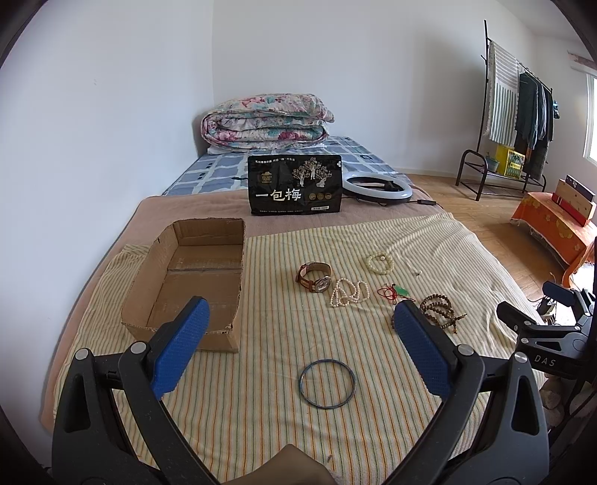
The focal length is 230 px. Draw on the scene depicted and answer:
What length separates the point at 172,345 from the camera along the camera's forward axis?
69 mm

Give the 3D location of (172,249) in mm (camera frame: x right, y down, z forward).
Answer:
(-266, 30, 427)

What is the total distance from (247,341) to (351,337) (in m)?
0.15

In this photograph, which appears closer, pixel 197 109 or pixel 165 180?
pixel 165 180

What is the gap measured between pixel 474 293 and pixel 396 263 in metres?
0.18

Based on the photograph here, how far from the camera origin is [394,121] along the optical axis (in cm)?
165.0

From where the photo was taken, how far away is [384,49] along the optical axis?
4.226ft

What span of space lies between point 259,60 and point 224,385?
1.82 meters

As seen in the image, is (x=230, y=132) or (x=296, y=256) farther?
(x=230, y=132)

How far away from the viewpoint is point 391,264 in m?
0.42

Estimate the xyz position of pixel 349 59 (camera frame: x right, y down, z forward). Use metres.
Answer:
(0.378, -1.335, 1.349)

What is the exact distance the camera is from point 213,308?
1.088ft

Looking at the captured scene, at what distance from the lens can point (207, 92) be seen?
1248mm

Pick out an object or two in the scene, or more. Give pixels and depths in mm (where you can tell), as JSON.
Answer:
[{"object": "black snack bag", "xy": [295, 185], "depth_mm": 566}, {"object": "white pearl strand", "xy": [349, 293]}, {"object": "thin blue bangle", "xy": [327, 383]}, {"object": "cream bead bracelet", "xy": [381, 262]}, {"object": "open cardboard box", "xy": [194, 276], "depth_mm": 385}, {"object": "folded quilt", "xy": [265, 119], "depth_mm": 1150}]

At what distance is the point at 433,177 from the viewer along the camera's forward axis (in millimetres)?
1900

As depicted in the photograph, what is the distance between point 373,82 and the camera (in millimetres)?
1461

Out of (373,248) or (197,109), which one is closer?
(373,248)

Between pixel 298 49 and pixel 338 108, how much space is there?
1.871 feet
